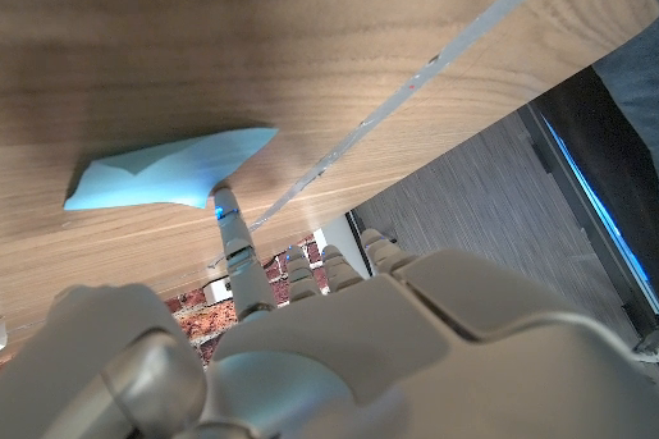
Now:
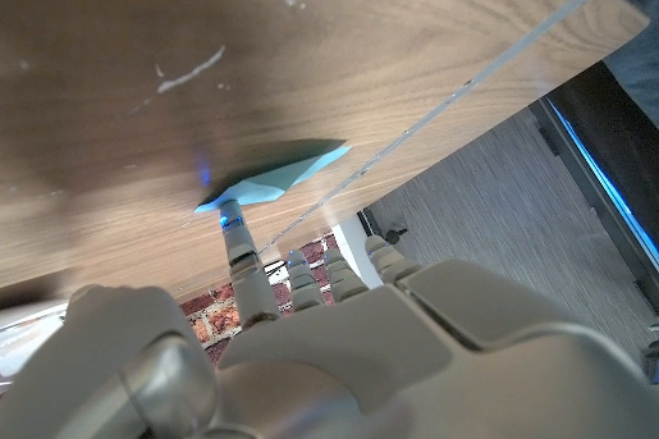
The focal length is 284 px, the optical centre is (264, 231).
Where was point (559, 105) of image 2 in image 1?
[551, 116]
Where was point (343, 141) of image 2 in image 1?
[265, 124]
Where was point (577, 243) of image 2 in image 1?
[565, 263]
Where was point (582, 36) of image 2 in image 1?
[583, 13]
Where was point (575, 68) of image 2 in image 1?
[571, 64]
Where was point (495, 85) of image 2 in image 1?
[474, 70]
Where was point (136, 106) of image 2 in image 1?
out of view
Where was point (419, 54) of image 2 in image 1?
out of view
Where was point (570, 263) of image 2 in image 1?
[557, 282]
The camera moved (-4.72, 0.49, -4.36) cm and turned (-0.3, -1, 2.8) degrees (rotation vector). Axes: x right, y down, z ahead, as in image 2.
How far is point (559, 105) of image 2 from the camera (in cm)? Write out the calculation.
In image 1: (551, 116)
Lens distortion: small, but non-square pixels can throw off triangulation
Depth ≈ 107.5 cm
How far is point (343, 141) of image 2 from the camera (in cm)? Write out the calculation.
In image 1: (265, 124)
Lens distortion: small, but non-square pixels can throw off triangulation
Depth ≈ 17.8 cm
